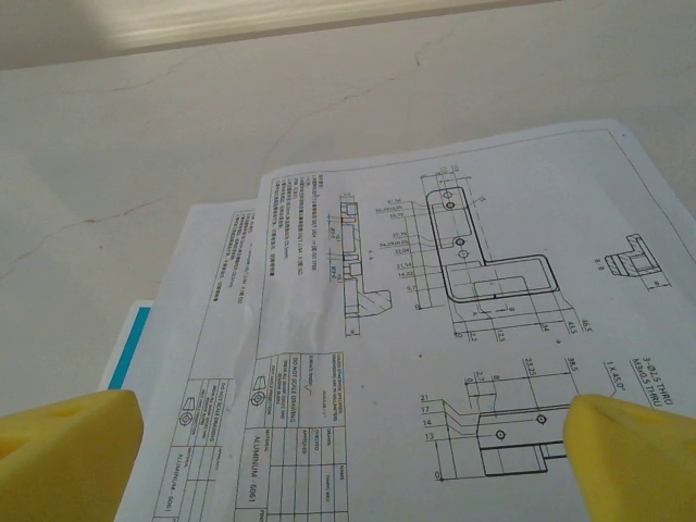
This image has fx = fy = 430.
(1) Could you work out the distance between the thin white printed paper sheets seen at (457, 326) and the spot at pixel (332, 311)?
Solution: about 0.055 m
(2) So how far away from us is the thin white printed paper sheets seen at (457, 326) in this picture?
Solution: about 0.180 m
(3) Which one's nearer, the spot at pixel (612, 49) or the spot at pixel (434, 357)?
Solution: the spot at pixel (434, 357)
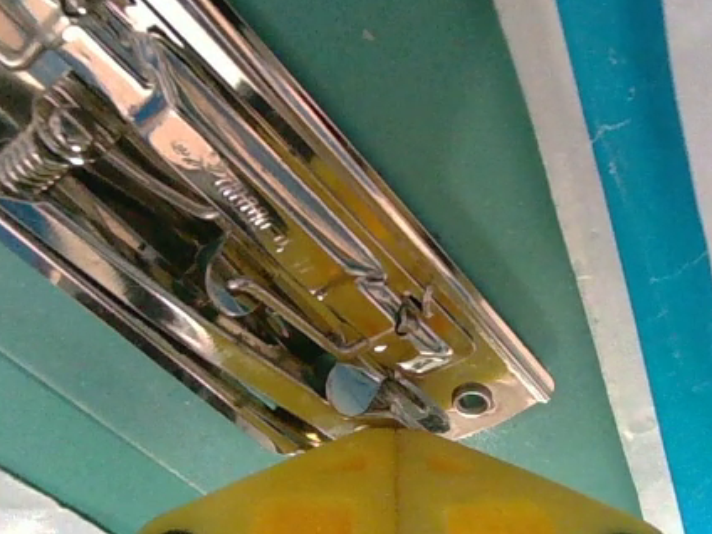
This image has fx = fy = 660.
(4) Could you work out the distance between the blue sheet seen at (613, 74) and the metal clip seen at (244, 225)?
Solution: about 0.044 m
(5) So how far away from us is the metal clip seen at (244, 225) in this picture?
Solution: about 0.078 m
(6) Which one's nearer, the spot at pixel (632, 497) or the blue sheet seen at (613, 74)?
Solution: the blue sheet seen at (613, 74)
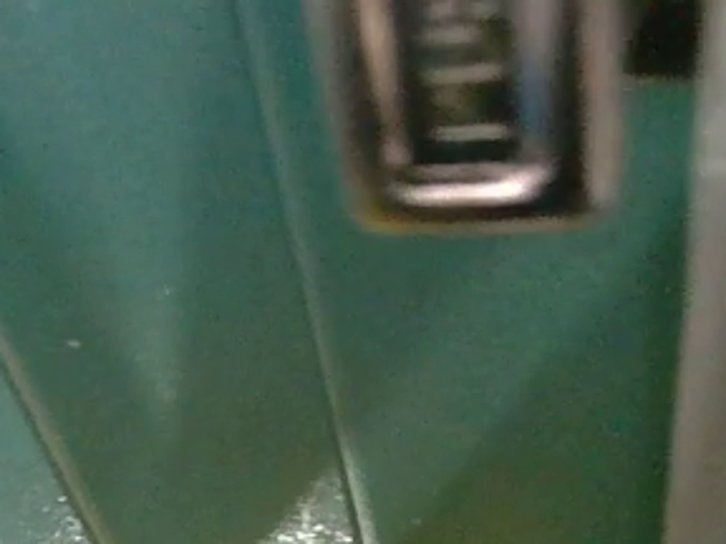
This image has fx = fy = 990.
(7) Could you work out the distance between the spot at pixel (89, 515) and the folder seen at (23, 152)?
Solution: about 0.031 m
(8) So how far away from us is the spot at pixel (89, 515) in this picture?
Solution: about 0.070 m
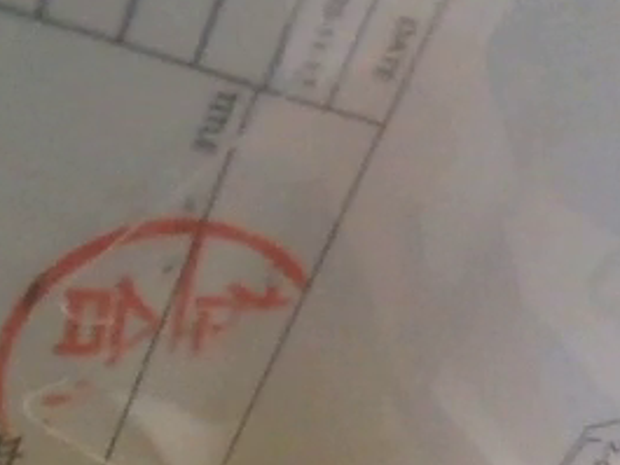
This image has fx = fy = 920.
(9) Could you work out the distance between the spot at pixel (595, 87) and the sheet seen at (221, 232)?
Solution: about 0.029 m
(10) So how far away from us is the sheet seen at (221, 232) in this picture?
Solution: about 0.062 m
